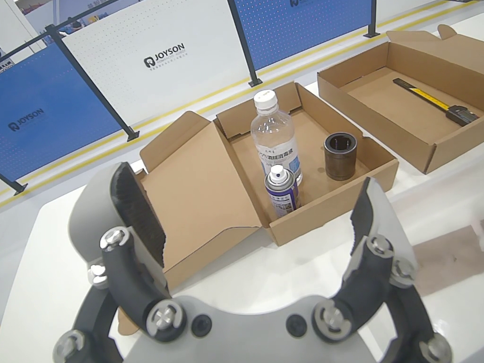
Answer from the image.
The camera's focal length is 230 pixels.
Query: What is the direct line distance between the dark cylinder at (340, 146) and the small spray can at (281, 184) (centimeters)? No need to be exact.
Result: 14 centimeters
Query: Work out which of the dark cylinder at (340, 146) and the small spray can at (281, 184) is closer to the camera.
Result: the small spray can
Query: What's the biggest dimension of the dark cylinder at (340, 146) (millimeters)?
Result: 81 millimeters
